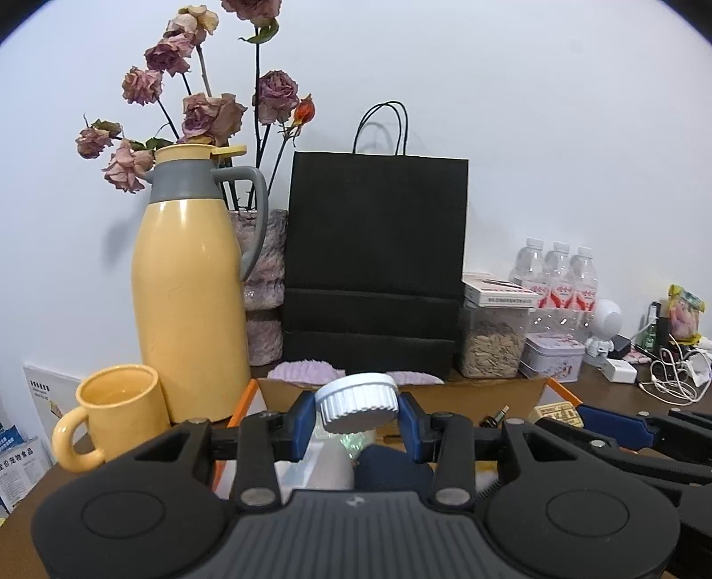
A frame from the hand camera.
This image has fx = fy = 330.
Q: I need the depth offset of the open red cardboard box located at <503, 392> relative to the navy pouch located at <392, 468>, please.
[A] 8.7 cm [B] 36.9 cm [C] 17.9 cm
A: [A]
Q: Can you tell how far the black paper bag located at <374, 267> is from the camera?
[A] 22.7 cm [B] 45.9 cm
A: [B]
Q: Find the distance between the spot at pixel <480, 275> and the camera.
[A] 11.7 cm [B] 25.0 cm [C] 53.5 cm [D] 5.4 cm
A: [C]
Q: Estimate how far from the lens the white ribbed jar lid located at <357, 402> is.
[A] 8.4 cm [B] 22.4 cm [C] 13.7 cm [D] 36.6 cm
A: [C]
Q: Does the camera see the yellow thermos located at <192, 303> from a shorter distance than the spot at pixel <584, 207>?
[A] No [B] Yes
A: [B]
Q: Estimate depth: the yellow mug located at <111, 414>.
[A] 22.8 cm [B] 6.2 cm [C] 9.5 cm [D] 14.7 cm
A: [A]
